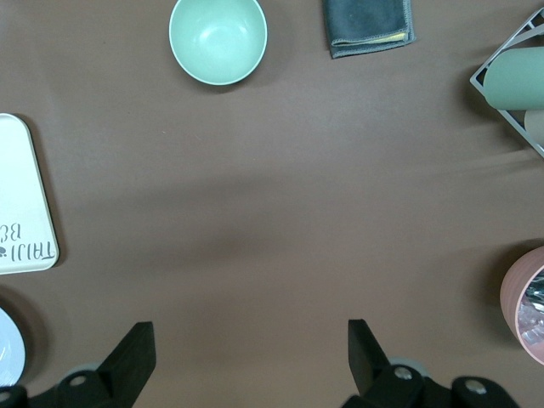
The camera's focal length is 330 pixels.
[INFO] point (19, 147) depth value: 53 centimetres
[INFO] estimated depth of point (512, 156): 52 centimetres
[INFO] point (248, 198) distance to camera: 54 centimetres
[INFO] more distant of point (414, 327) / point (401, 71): Point (414, 327)
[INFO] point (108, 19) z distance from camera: 50 centimetres
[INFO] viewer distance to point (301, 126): 52 centimetres
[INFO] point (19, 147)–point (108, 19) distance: 25 centimetres
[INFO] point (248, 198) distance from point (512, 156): 43 centimetres
